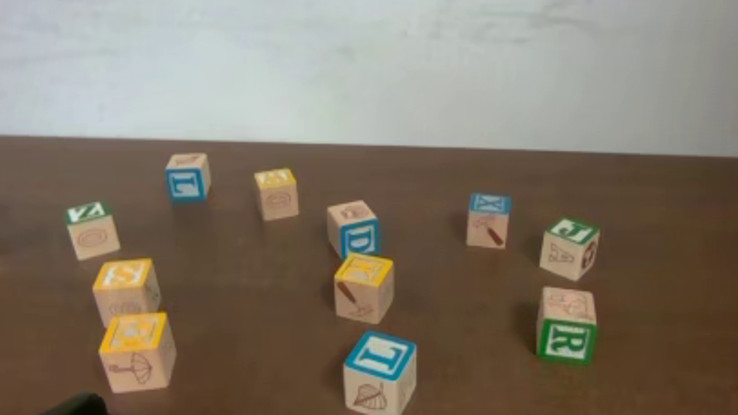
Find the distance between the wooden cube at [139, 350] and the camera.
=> Around 314 millimeters.
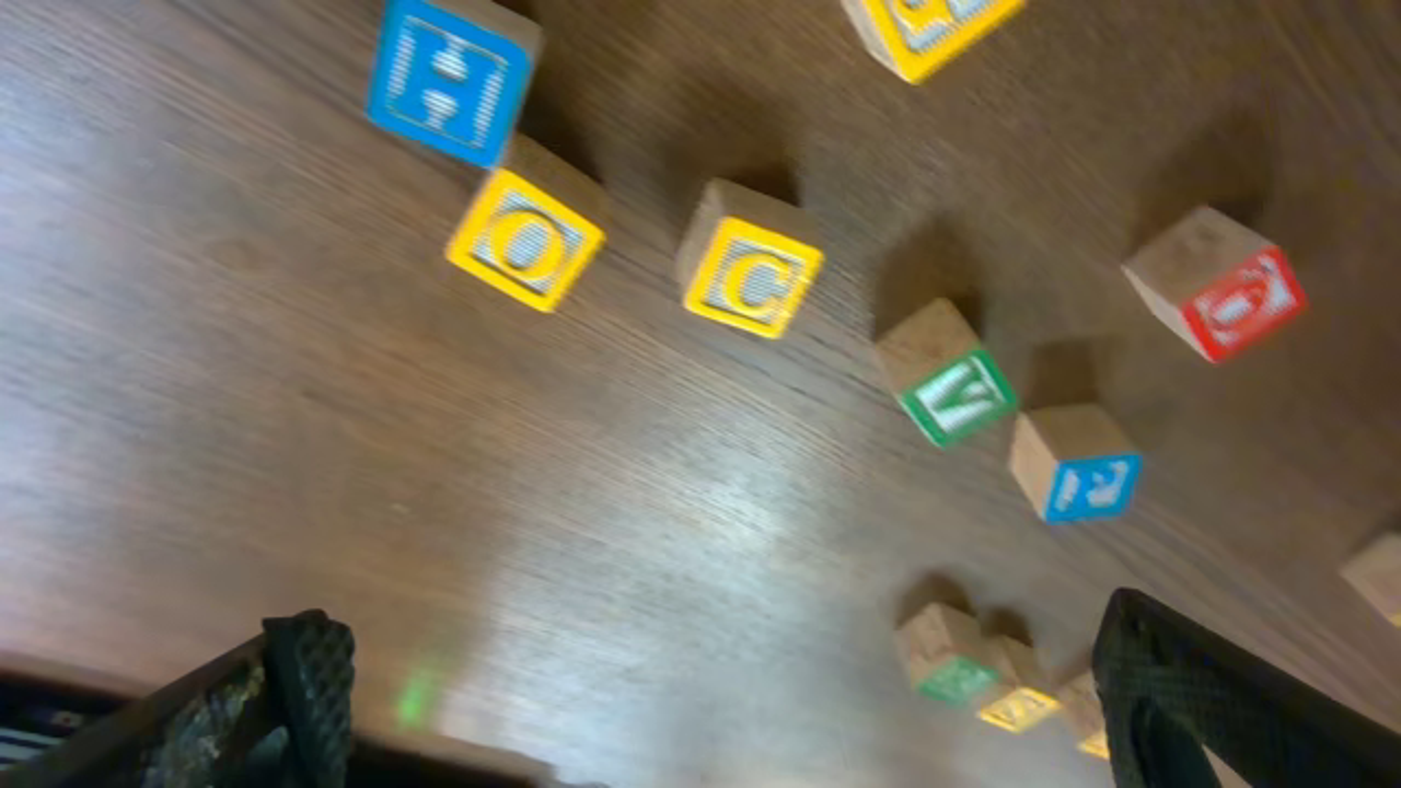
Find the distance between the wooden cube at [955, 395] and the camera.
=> Around 225 millimeters.
